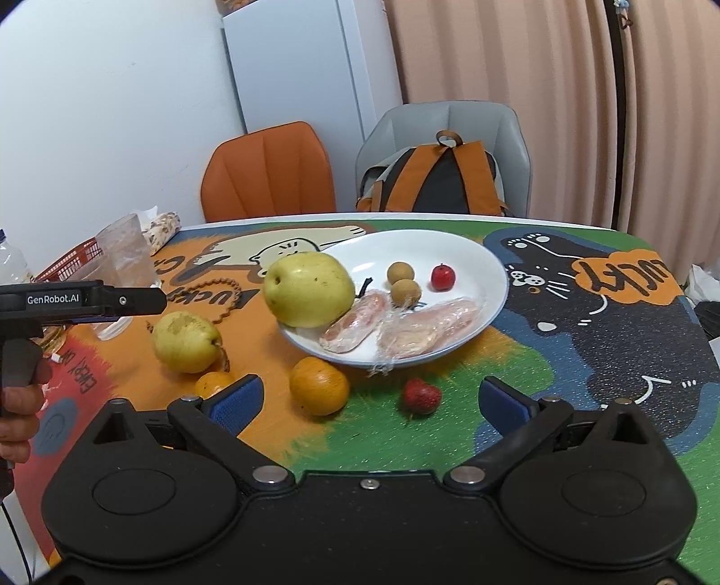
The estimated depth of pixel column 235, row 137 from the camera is 116 centimetres.
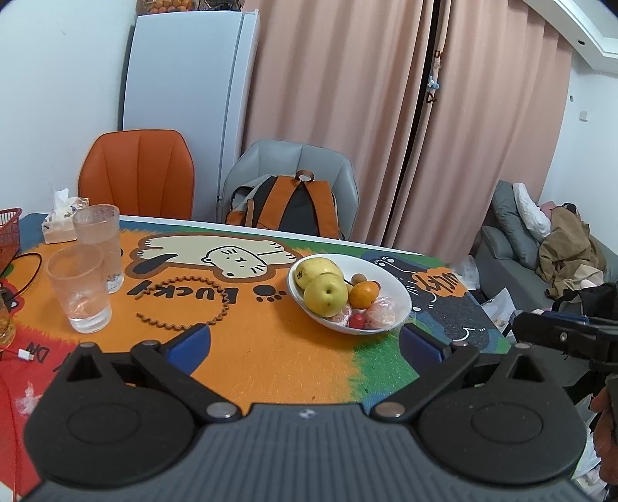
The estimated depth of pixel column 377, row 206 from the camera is 180 centimetres.
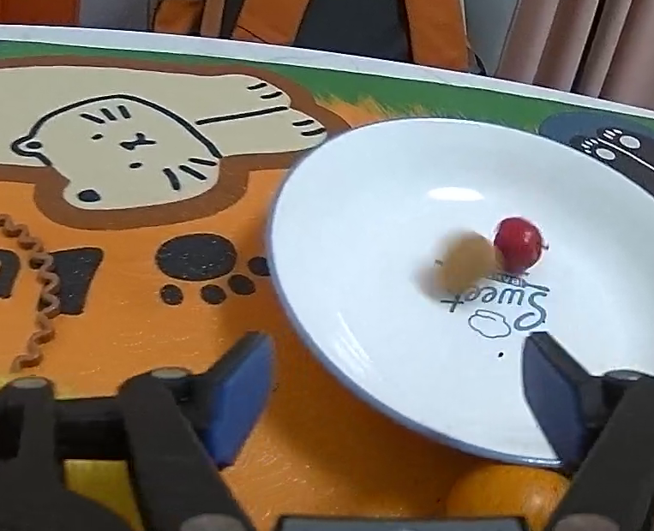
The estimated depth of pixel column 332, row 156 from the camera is 29 centimetres.
